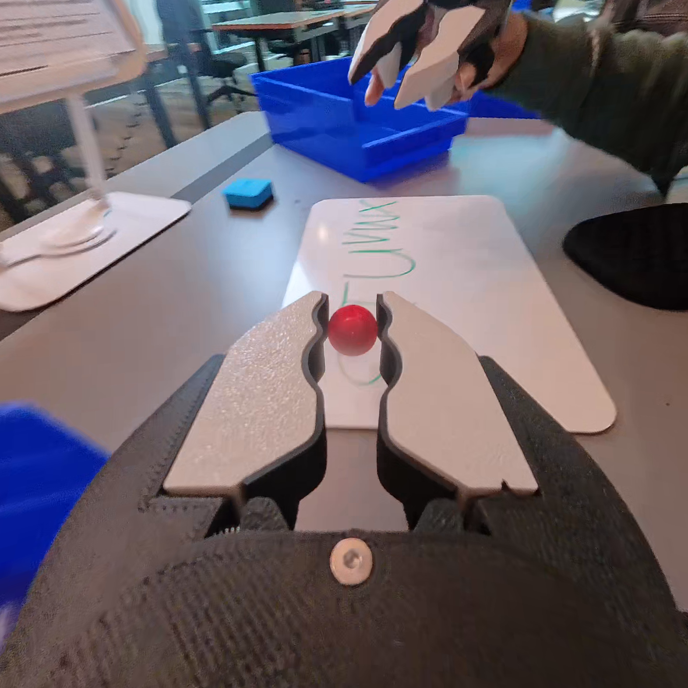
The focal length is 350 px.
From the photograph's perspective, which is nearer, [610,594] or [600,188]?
[610,594]

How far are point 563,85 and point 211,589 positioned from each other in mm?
454

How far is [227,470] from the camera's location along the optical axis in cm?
6.8

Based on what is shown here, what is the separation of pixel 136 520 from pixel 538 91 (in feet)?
1.467

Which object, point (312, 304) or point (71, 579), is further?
point (312, 304)

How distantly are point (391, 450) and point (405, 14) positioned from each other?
338 millimetres

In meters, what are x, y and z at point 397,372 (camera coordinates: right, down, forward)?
(0.014, 0.007, 0.090)

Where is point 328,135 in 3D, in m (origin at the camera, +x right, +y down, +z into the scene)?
(-0.020, -0.289, 0.468)

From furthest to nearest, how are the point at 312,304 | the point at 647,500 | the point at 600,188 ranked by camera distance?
the point at 600,188 > the point at 647,500 > the point at 312,304

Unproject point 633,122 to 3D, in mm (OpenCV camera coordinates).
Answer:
(293, -224, 333)

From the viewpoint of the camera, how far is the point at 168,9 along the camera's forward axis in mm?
670

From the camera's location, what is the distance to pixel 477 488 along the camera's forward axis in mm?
65

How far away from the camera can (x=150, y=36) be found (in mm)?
4153

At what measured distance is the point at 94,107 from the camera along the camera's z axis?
12.575ft

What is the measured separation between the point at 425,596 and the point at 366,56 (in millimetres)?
337

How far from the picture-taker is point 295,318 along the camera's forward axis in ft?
0.360

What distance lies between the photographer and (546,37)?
29.7 cm

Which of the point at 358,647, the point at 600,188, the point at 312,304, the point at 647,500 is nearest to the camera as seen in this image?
the point at 358,647

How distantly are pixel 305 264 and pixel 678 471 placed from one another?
30.8cm

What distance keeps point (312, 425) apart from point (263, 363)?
0.025 metres

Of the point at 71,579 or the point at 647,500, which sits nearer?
the point at 71,579

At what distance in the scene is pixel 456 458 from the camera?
0.228 ft

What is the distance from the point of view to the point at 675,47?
0.968ft
